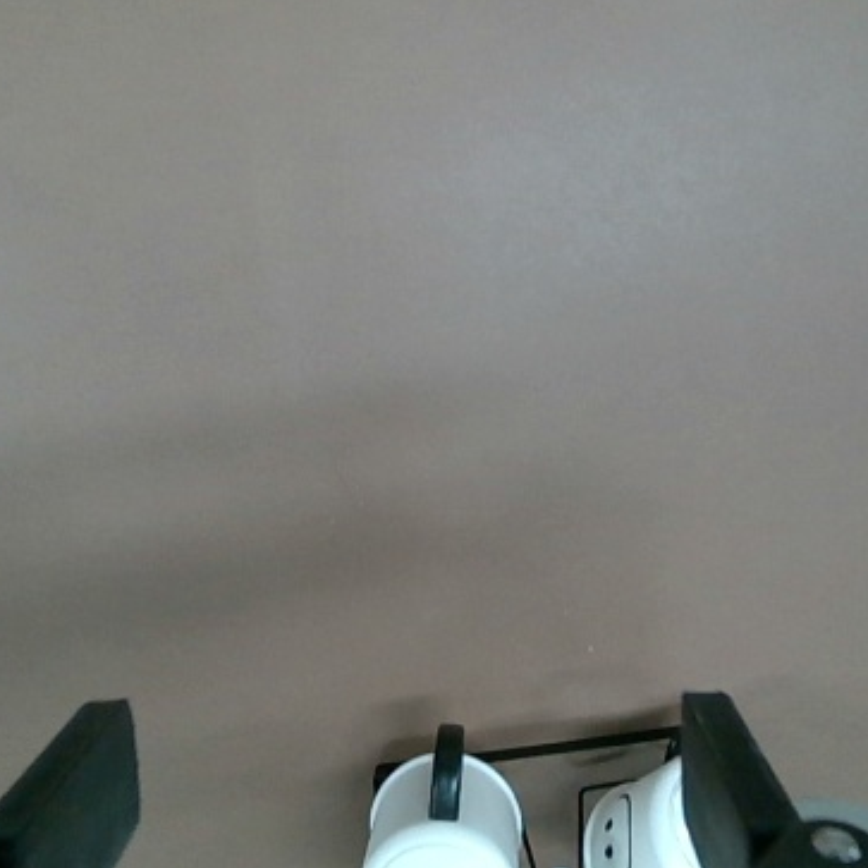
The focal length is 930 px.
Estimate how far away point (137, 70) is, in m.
0.59
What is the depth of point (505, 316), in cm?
60.4
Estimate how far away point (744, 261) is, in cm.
60.0
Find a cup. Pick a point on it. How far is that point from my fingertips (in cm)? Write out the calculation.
Where the fingertips would meet: at (411, 711), depth ≈ 16.4 cm
Cup: at (443, 854), depth ≈ 49.5 cm
Ahead = object depth − fingertip depth = 49.5 − 16.4 = 33.1 cm
Right of the fingertips ≈ -0.5 cm
Down from the fingertips ≈ 19.9 cm
Straight-line distance = √(ahead² + right² + down²) = √(33.1² + (-0.5)² + 19.9²) = 38.6 cm
